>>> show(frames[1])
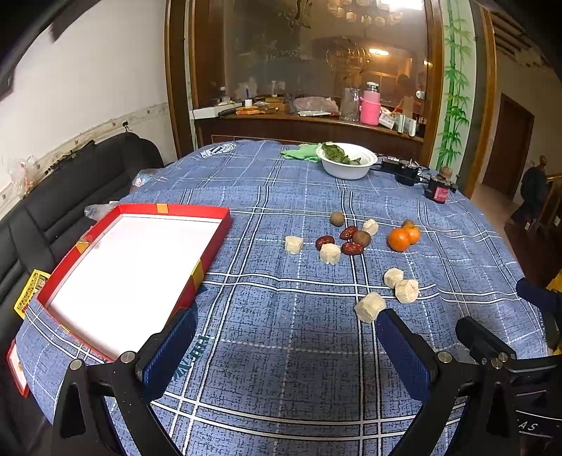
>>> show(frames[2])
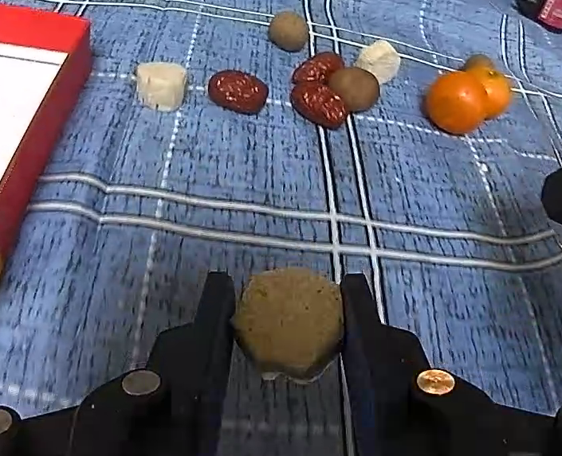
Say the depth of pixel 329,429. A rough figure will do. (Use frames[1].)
0.13 metres

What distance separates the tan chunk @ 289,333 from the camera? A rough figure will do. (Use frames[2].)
0.11 metres

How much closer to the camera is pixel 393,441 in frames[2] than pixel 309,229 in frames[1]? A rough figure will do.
0.25 metres

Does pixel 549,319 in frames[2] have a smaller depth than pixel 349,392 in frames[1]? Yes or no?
no

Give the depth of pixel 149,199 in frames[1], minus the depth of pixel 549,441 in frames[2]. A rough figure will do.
0.33 metres

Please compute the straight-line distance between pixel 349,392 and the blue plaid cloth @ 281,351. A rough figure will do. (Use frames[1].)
0.07 metres

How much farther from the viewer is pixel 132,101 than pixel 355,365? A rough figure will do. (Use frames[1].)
0.78 metres

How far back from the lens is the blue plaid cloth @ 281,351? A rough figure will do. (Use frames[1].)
0.18 metres

